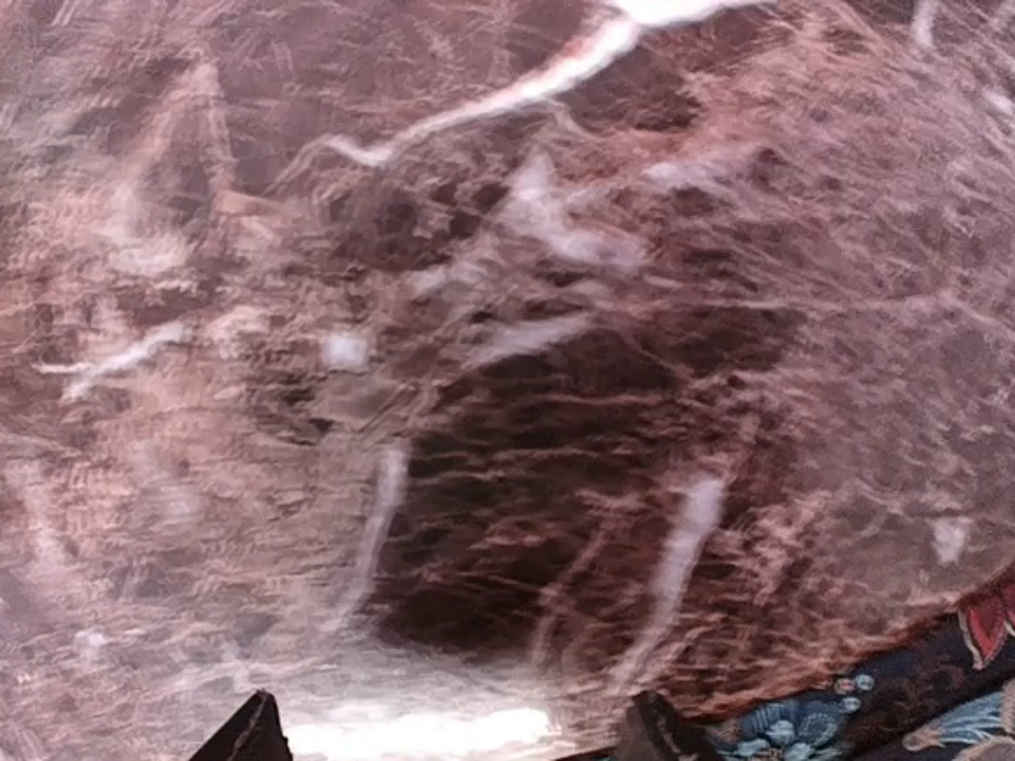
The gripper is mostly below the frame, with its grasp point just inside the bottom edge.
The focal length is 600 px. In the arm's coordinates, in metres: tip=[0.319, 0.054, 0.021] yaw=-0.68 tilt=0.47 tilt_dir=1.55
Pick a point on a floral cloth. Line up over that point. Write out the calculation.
Floral cloth: pixel (912, 749)
Where the gripper would land: (472, 697)
Gap right in the image ≈ 0.085 m
Gap up in the image ≈ -0.008 m
Image right, in the arm's axes = (cos(yaw), sin(yaw)) = (cos(-0.68), sin(-0.68)) = (0.778, -0.629)
Image up, in the arm's axes = (-sin(yaw), cos(yaw)) = (0.629, 0.778)
Move = gap right · image right + gap up · image up = 0.085 · (0.778, -0.629) + (-0.008) · (0.629, 0.778) = (0.061, -0.060) m
Target = tip + move = (0.319, 0.054) + (0.061, -0.060) = (0.380, -0.006) m
Length of the move = √(0.061² + (-0.060)²) = 0.086 m
Lined up already (within 0.02 m)? 0.086 ≥ 0.02, so no
